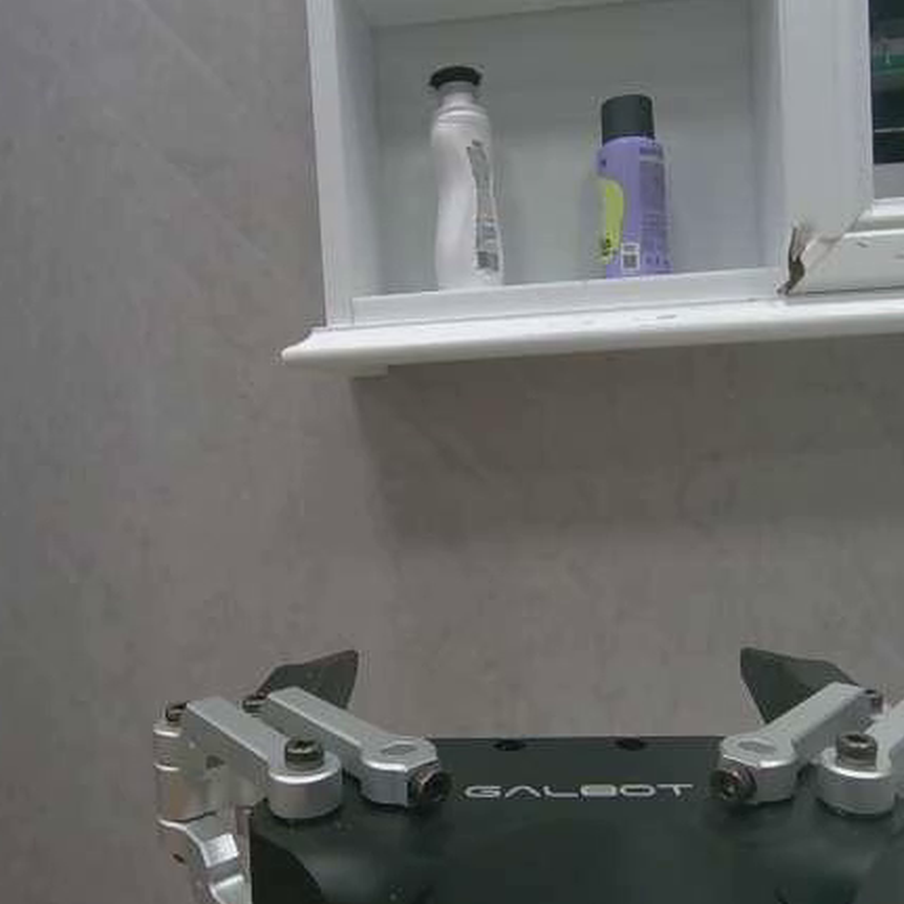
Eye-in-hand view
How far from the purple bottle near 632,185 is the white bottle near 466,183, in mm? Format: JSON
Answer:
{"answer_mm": 80}
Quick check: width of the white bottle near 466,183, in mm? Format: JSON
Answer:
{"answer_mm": 28}
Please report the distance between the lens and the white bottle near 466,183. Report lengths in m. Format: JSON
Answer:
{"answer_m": 0.404}
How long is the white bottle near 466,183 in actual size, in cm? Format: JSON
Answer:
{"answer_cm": 11.2}
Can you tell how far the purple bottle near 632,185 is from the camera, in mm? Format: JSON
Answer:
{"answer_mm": 401}
